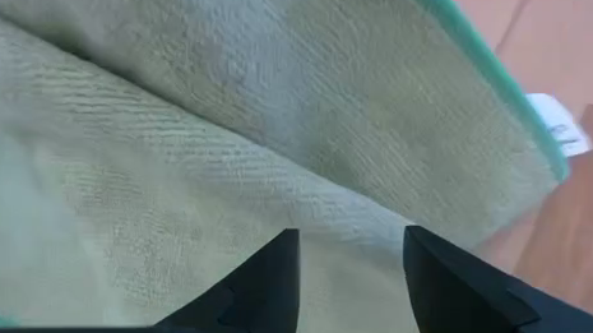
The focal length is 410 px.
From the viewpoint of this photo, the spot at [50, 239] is 19.0 cm away.
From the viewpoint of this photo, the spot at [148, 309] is 17.4 cm away.
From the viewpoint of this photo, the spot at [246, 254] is 17.1 cm away.
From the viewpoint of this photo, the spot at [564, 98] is 17.4 cm away.
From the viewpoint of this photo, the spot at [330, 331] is 16.0 cm away.
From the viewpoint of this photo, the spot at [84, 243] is 18.6 cm away.
